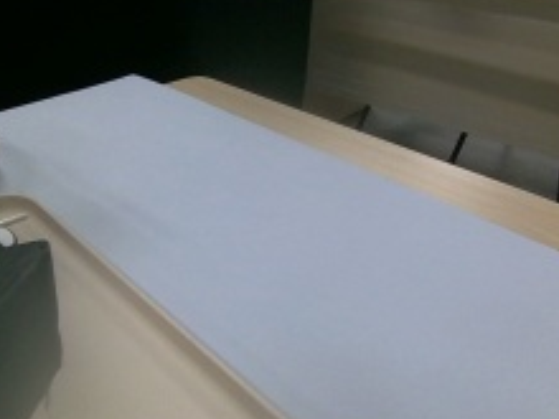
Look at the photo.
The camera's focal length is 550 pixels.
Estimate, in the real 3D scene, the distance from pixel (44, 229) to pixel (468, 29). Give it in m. They're about 1.369 meters apart.
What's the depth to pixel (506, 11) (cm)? Close to 139.4 centimeters.
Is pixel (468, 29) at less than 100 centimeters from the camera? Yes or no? no
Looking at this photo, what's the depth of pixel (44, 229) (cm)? 39.0 centimeters, roughly.
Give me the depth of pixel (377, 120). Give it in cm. Depth: 194.9 centimeters.
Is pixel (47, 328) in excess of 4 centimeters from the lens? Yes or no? yes
